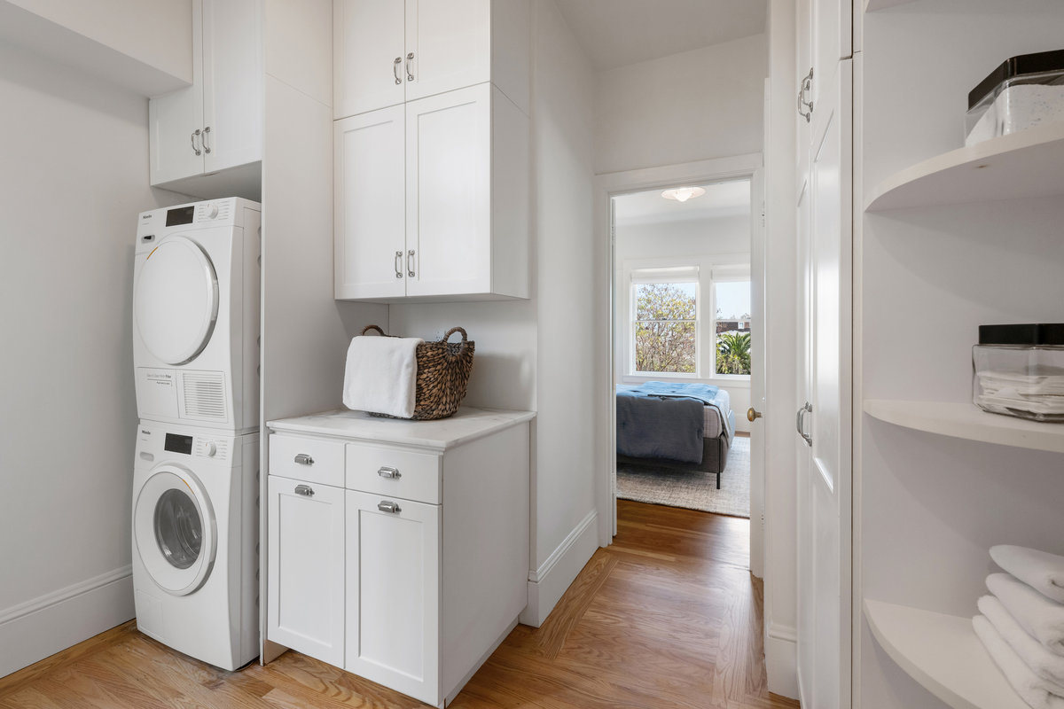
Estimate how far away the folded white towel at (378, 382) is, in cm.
178.6
